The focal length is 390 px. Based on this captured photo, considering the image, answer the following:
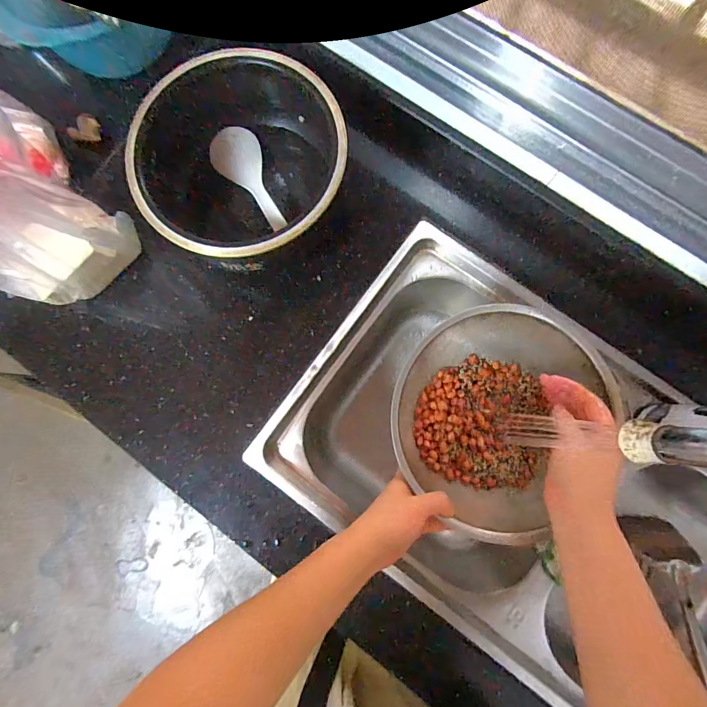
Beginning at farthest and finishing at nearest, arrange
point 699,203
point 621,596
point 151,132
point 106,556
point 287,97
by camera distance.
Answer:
point 106,556, point 287,97, point 151,132, point 699,203, point 621,596

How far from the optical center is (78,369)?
1.734ft

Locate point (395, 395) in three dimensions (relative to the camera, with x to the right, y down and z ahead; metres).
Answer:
(0.045, 0.044, 0.412)

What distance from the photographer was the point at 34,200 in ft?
1.241

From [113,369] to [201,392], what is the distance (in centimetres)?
12.2

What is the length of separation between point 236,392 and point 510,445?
0.348 metres

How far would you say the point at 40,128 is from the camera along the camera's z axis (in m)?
0.504

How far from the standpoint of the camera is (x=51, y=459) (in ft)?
4.419

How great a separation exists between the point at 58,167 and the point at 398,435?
22.29 inches

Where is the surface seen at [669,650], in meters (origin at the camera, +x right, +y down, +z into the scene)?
(0.234, 0.220, 0.291)

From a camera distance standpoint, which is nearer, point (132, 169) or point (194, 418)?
point (132, 169)

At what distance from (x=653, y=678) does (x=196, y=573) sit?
1243mm

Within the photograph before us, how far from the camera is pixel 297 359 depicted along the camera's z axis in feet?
1.727

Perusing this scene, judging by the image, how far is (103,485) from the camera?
124.3cm

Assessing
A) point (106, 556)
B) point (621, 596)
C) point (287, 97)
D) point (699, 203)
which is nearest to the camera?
point (621, 596)

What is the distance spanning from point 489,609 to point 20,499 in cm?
152.7

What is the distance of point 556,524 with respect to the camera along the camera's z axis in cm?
36.0

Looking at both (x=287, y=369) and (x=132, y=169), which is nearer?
(x=132, y=169)

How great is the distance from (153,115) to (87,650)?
4.568 feet

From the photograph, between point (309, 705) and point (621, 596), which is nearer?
point (621, 596)

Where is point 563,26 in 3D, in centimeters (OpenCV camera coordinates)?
(25.0, -38.9, 46.7)

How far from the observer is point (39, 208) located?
386 millimetres

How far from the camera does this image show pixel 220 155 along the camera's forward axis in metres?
0.495
